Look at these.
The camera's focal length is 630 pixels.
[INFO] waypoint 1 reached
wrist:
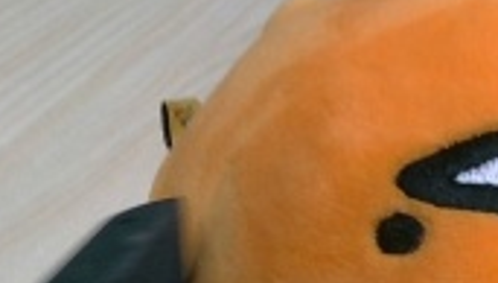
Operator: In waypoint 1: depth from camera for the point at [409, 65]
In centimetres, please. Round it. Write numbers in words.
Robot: nine centimetres
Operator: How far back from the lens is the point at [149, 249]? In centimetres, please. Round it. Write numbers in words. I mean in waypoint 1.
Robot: eight centimetres
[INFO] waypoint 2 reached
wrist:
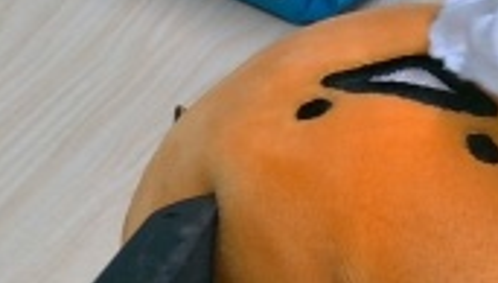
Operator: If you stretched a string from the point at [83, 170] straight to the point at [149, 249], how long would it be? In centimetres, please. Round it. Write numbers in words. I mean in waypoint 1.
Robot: thirteen centimetres
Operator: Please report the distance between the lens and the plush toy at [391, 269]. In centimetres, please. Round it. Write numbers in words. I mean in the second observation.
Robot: seven centimetres
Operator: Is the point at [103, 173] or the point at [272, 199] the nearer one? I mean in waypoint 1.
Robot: the point at [272, 199]
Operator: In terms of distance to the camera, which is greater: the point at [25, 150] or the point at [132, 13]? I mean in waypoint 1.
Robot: the point at [132, 13]
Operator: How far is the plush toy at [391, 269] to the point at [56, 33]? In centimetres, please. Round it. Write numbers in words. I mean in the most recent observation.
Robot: twenty-six centimetres
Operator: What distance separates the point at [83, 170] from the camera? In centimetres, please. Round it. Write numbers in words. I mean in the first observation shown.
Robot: twenty centimetres
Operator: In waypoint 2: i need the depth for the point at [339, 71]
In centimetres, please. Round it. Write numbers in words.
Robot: ten centimetres
